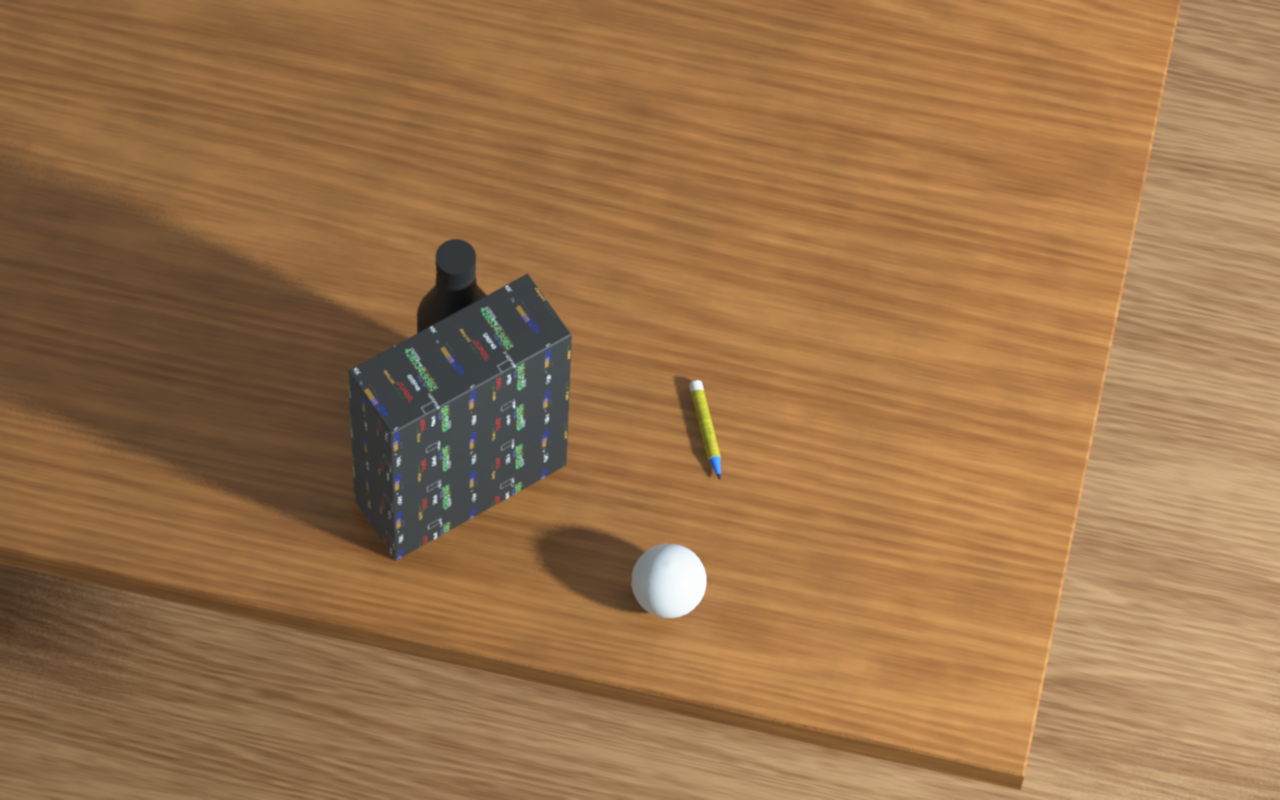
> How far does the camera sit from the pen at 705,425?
~11.4 ft
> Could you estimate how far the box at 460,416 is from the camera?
~10.8 ft
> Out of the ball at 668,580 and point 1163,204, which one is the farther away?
Point 1163,204
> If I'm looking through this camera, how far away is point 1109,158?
~11.9 ft
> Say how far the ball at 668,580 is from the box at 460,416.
~0.7 ft
